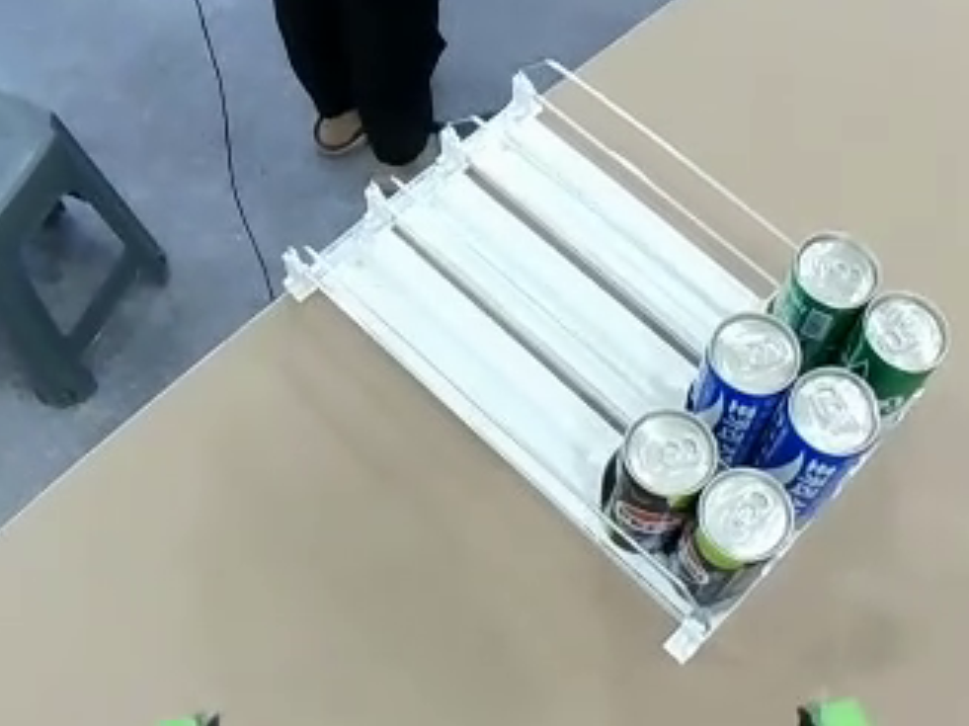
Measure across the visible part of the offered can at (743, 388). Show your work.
Actual size ≈ 4.7 cm
Opposite edges: (703, 364), (776, 408)
Apparent size = √((776 − 703)² + (408 − 364)²) = 85 px
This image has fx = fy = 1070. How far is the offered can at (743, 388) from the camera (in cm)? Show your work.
Depth = focal length × actual size ÷ apparent size = 1070 × 4.7 ÷ 85 = 59.2 cm
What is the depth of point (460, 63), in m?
2.021
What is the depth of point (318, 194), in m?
1.882
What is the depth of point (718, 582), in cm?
58.5
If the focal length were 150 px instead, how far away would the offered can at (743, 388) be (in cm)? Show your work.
Depth = focal length × actual size ÷ apparent size = 150 × 4.7 ÷ 85 = 8.3 cm
